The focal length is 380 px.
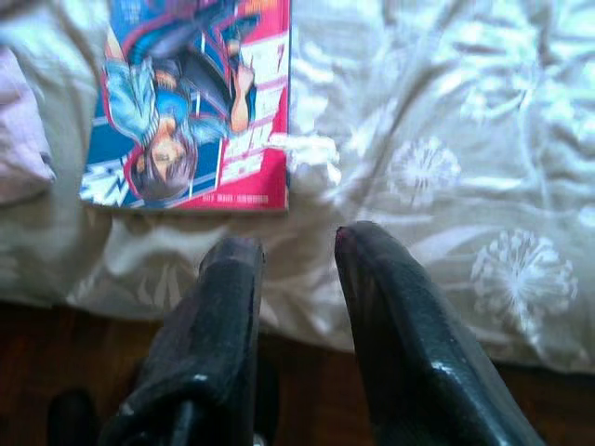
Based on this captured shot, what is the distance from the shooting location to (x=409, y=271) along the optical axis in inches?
2.69

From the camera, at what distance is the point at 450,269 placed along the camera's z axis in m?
0.29

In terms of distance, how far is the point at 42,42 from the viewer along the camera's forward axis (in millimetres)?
312

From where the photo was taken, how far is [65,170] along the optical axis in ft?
0.95

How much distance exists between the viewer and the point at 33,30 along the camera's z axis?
12.37 inches

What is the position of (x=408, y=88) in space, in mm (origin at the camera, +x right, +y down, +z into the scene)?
(93, -110, 312)

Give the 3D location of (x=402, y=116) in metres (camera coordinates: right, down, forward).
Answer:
(0.086, -0.086, 0.307)

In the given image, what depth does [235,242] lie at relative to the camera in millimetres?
83

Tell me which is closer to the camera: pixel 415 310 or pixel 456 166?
pixel 415 310

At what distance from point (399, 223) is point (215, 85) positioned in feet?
0.60

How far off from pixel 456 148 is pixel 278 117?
147 millimetres

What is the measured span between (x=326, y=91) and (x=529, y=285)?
0.23 m

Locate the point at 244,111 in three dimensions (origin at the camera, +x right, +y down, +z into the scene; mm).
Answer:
(-41, -85, 294)

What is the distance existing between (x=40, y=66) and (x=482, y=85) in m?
0.37

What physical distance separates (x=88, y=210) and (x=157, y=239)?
57 mm

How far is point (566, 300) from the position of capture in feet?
0.98

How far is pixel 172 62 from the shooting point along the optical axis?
0.30 meters

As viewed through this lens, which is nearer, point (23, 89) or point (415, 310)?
point (415, 310)

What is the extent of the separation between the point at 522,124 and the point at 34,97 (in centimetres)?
40.0

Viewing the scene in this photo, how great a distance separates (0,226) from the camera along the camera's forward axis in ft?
0.96
